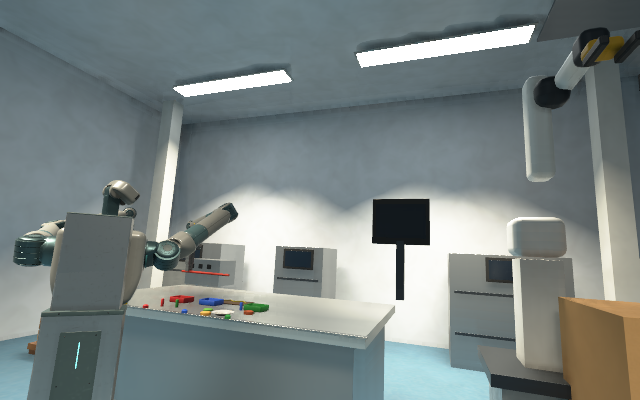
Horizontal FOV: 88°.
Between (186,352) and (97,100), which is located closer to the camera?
(186,352)

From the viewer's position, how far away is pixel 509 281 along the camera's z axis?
3.583 m

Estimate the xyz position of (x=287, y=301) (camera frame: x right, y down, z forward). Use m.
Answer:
(-0.213, 0.665, 2.158)

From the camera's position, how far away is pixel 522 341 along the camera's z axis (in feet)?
7.447

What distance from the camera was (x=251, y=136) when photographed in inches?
236.76

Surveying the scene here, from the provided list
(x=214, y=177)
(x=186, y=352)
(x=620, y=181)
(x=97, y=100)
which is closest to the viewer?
(x=186, y=352)

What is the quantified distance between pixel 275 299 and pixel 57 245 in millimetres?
1300

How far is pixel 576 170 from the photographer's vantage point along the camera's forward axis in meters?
4.246

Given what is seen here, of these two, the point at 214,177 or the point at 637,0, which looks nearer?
the point at 637,0

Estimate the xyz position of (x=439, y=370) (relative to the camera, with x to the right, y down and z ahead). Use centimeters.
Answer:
(127.7, 182.2, 351.9)

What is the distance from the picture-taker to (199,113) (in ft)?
19.808

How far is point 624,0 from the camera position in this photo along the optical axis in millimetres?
2932

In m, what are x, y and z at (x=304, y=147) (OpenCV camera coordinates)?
(-0.264, -0.895, 5.614)

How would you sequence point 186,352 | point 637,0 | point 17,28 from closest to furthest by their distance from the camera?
1. point 186,352
2. point 637,0
3. point 17,28

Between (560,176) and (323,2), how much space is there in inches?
144.14

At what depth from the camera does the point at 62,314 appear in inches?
43.53

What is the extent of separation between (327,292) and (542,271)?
2.768 m

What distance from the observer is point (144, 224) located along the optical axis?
570.0 cm

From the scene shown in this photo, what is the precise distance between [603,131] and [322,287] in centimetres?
358.3

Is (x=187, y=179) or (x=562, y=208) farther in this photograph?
(x=187, y=179)

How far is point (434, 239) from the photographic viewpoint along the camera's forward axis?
184.08 inches

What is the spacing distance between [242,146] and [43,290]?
352.4 cm

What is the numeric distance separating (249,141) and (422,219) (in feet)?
13.869
